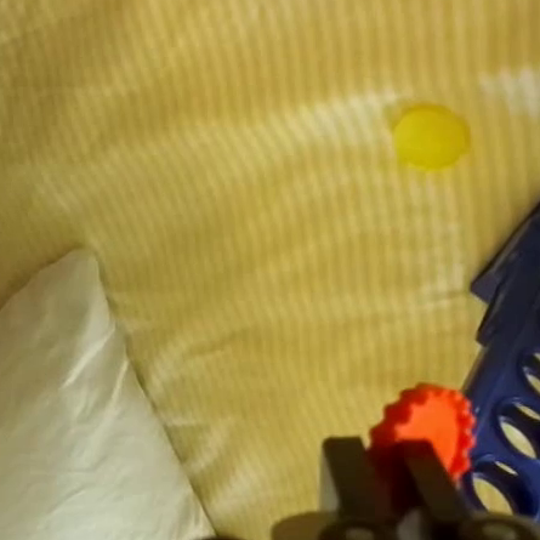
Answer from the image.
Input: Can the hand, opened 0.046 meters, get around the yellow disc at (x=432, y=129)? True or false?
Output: True
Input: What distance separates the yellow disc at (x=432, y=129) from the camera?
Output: 38.5 centimeters
